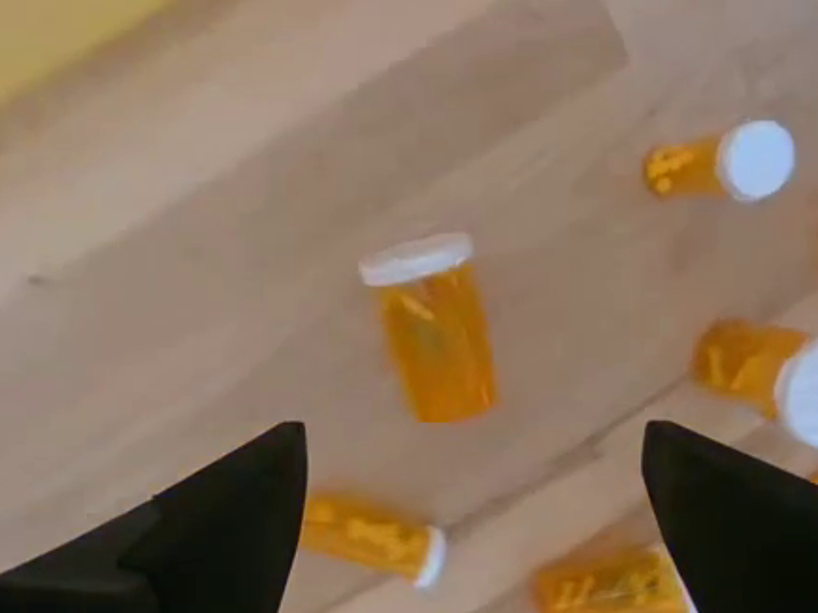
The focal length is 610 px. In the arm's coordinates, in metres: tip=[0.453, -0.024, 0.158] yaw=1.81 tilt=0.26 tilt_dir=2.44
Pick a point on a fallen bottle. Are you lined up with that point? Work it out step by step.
Fallen bottle: at (432, 332)
Where the gripper would land: (371, 317)
Gap right in the picture ≈ 0.019 m
Gap up in the picture ≈ -0.002 m
Picture right, in the arm's axes = (cos(yaw), sin(yaw)) = (cos(1.81), sin(1.81)) = (-0.237, 0.972)
Picture up, in the arm's axes = (-sin(yaw), cos(yaw)) = (-0.972, -0.237)
Move = gap right · picture right + gap up · picture up = 0.019 · (-0.237, 0.972) + (-0.002) · (-0.972, -0.237) = (-0.003, 0.019) m
New position = tip + move = (0.453, -0.024) + (-0.003, 0.019) = (0.450, -0.005) m
Length of the move = √((-0.003)² + 0.019²) = 0.019 m
Lined up (within 0.02 m)? 0.019 < 0.02, so yes
